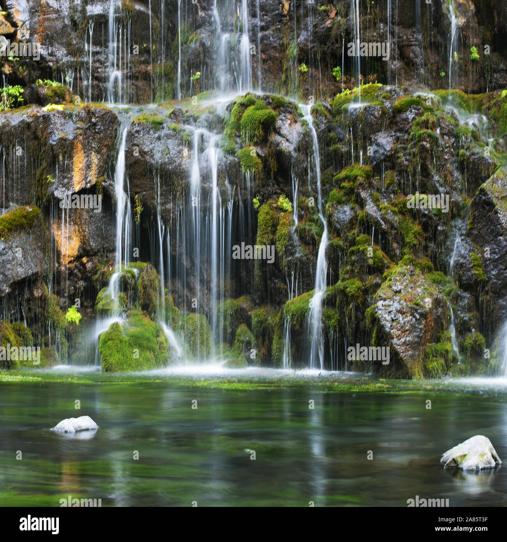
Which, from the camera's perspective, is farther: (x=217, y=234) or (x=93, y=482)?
(x=217, y=234)

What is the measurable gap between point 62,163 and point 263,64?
1265cm

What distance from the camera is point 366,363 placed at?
62.8ft

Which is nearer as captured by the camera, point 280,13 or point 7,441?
point 7,441

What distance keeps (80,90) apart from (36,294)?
13.1m

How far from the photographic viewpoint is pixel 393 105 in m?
23.0

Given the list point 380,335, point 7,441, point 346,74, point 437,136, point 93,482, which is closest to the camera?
point 93,482

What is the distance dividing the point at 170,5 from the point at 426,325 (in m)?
23.9

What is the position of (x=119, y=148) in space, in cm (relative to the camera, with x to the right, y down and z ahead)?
(-550, -500, 2531)

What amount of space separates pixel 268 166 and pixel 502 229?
365 inches

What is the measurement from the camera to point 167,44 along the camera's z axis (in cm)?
3328

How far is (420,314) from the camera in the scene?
1838 cm

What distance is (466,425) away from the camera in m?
10.5

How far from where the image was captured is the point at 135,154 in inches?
995

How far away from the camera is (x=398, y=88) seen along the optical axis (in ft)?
78.5

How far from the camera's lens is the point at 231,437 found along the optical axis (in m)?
9.75

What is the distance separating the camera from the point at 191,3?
33219 mm

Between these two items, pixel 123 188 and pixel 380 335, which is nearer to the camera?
pixel 380 335

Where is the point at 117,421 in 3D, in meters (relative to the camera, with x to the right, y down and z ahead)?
(-2.39, 2.65, 10.86)

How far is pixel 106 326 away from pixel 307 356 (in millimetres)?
7255

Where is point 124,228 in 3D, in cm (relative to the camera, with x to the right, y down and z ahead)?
(-520, -171, 2505)

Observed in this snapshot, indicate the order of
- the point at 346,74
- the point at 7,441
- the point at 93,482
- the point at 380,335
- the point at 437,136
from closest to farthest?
1. the point at 93,482
2. the point at 7,441
3. the point at 380,335
4. the point at 437,136
5. the point at 346,74

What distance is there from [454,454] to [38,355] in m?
18.0
